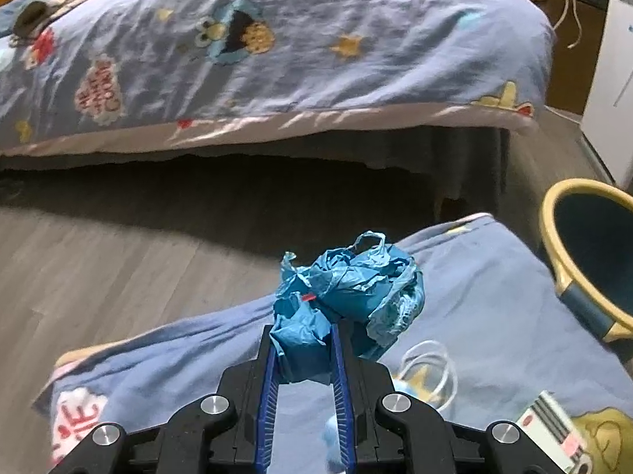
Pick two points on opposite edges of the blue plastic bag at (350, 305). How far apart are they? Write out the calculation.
True span ≈ 5.7 cm
Edge pixels: (273, 326), (423, 287)
Span in pixels = √((423 − 273)² + (326 − 287)²) = 155 px
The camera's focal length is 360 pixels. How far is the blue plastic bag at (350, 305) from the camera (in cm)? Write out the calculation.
Distance = focal length × true span / span in pixels = 360 × 5.7 / 155 = 13.2 cm
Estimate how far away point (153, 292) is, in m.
0.65
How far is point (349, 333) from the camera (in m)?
0.12
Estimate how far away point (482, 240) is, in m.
0.36
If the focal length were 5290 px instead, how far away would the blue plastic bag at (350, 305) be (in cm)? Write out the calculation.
Distance = focal length × true span / span in pixels = 5290 × 5.7 / 155 = 194.5 cm
